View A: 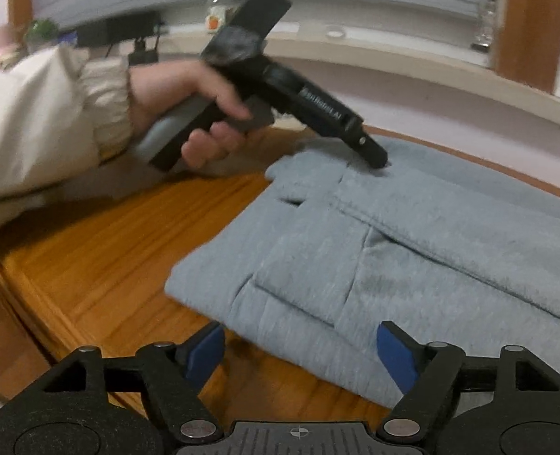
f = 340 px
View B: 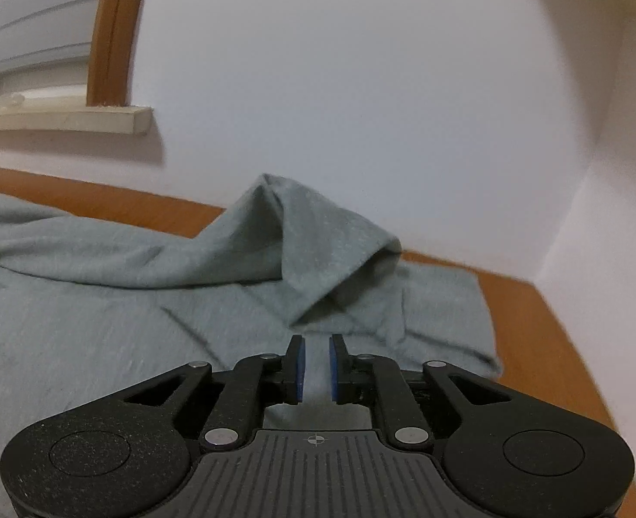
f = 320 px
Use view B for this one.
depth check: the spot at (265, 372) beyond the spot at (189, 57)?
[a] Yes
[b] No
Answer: [b] No
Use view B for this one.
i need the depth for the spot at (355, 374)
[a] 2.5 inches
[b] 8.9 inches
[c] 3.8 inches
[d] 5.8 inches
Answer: [c] 3.8 inches
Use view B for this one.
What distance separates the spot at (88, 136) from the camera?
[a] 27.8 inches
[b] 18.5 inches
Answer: [b] 18.5 inches
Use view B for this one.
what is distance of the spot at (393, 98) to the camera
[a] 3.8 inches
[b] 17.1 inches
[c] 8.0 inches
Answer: [b] 17.1 inches
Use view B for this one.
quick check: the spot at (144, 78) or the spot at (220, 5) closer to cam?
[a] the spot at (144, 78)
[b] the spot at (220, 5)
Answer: [b] the spot at (220, 5)
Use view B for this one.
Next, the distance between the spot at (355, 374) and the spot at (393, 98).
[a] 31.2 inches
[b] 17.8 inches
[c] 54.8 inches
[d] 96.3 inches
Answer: [b] 17.8 inches
